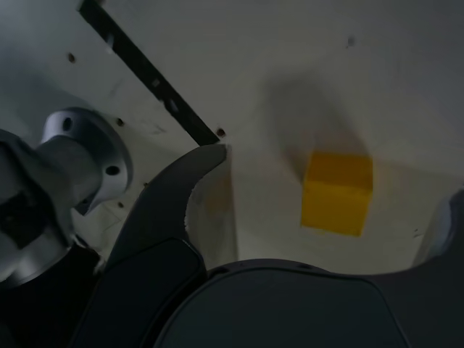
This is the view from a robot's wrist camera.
(1) Suppose the picture is spun 180°: on which side of the yellow cube located at (337, 186) does the narrow black strip land, left or right? Answer in JSON.
Solution: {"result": "right"}
(2) Which way, right or left in the camera's view, would the yellow cube located at (337, 186) move if kicked on the side turned away from the narrow black strip? Answer in JSON.
Solution: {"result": "left"}
(3) To crop the yellow cube located at (337, 186) out of the photo while keeping the narrow black strip, which edge should you trim from: top or bottom? Answer in JSON.
Solution: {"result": "bottom"}
